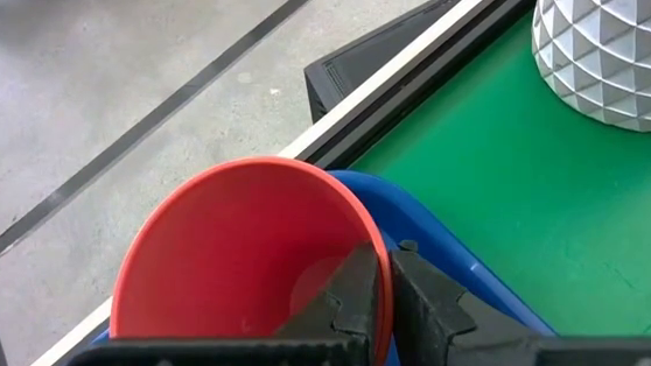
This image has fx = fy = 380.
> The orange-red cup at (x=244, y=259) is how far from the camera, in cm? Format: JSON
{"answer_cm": 14.2}
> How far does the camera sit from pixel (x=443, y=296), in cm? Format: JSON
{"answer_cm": 7.0}
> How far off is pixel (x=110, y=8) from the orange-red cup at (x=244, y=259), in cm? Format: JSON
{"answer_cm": 232.1}
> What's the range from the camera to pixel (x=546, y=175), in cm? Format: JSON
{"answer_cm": 20.5}
